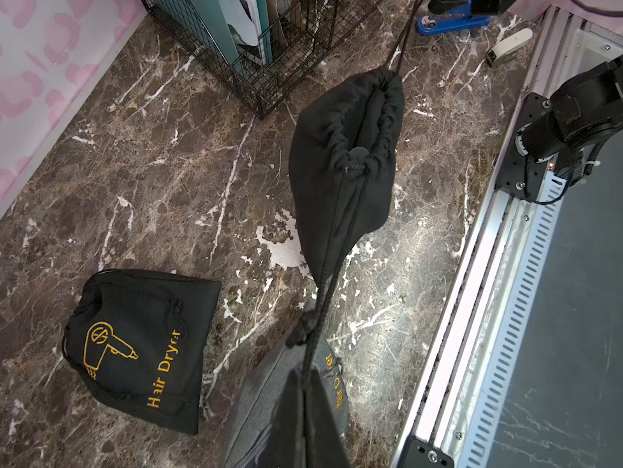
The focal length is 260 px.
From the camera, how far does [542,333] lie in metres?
0.440

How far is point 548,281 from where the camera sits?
45.7cm

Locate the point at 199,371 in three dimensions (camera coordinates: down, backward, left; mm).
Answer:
(173, -349, 152)

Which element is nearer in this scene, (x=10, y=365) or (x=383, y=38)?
(x=10, y=365)

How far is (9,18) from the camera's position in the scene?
13.70 inches

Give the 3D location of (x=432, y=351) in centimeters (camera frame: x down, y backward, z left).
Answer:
(17.5, -42.2, -19.1)

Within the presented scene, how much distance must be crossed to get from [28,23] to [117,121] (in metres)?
0.152

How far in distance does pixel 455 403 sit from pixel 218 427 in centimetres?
35.9

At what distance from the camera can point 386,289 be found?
433mm

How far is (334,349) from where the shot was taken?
409 millimetres

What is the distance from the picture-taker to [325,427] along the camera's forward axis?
0.066 meters

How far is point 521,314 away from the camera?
0.443 metres

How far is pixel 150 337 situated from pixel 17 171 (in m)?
0.386

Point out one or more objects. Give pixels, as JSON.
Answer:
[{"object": "black drawstring pouch", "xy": [342, 194]}]

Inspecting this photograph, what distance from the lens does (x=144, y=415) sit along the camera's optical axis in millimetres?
317

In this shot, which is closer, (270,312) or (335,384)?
(335,384)

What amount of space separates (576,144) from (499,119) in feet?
0.457

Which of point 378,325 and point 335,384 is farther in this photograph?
point 378,325
